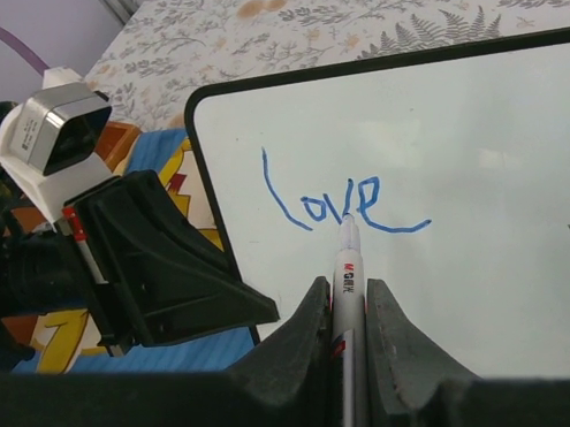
Next, the distance between point x=220, y=312 and the pen at x=348, y=272. Report lengths in mm. A rough figure will do.
Answer: approximately 181mm
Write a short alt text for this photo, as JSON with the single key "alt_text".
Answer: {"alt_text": "A robot gripper holding a marker against a whiteboard with handwriting on it"}
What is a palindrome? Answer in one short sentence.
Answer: A palindrome is a word or phrase that reads the same forwards and backwards.
i need the depth for the pen at x=348, y=272
Report lengths in mm. A rough figure will do.
Answer: approximately 143mm
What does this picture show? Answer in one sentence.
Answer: A black gripper holds a white marker at a whiteboard with the word "love" written on it, while another black and white robot gripper is visible on the left.
Work out whether point x=252, y=226 or point x=532, y=341 is the more distant one.
Answer: point x=252, y=226
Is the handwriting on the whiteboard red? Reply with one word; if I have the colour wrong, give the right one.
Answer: Blue
